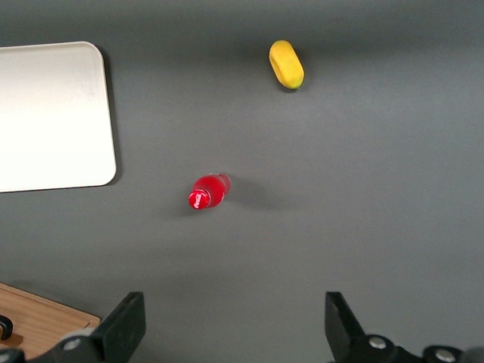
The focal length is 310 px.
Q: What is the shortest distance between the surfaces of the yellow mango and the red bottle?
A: 19 centimetres
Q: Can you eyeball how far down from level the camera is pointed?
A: 84°
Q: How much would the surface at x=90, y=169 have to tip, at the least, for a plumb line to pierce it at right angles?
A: 1°
